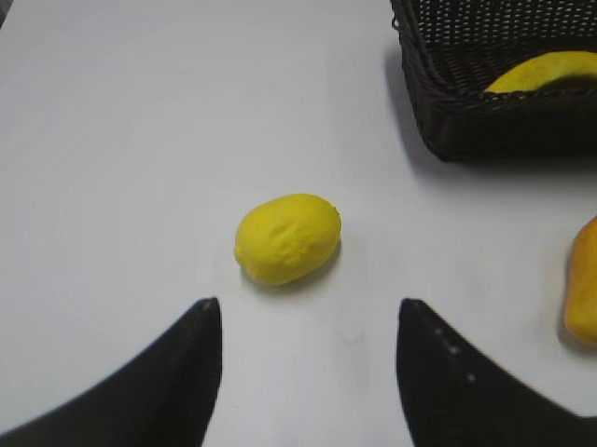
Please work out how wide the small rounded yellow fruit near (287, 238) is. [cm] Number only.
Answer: 8.4
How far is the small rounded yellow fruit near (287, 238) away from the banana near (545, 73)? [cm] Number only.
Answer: 27.8
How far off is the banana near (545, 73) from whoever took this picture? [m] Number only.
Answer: 0.407
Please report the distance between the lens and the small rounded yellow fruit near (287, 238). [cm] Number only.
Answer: 32.4
